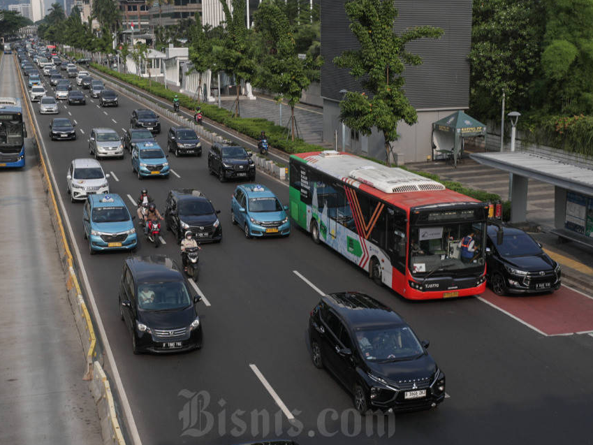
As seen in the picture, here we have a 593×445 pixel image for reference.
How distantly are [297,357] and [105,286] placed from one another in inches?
305

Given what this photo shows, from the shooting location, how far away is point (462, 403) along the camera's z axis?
47.6ft

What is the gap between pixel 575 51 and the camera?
125 ft

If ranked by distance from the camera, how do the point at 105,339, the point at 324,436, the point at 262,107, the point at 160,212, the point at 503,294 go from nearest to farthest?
1. the point at 324,436
2. the point at 105,339
3. the point at 503,294
4. the point at 160,212
5. the point at 262,107

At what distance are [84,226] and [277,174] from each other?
14736 mm

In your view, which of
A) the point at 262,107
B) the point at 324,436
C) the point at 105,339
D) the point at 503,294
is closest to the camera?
the point at 324,436

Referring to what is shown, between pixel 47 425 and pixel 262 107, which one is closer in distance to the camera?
pixel 47 425

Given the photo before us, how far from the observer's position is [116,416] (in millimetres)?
12956

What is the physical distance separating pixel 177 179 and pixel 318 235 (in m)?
13.9

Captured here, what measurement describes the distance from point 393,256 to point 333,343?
235 inches

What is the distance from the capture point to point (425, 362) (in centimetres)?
1416

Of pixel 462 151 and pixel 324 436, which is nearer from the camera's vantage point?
pixel 324 436

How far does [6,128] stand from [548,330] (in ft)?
103

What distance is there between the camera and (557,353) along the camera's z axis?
1703 centimetres

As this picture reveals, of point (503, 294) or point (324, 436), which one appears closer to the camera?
point (324, 436)

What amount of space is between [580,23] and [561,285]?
2204 centimetres

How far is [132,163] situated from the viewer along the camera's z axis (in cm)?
4026

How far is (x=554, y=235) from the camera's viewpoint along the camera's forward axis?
27.6 m

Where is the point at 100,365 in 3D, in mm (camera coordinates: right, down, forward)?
(-4183, 3051, 15019)

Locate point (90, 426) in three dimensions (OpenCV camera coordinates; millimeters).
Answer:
(-3959, 3918, 13542)

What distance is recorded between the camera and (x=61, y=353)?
16999 mm

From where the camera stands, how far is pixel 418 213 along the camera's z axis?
19.5m

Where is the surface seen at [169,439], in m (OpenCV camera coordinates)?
(-2.36, 4.02, 13.10)
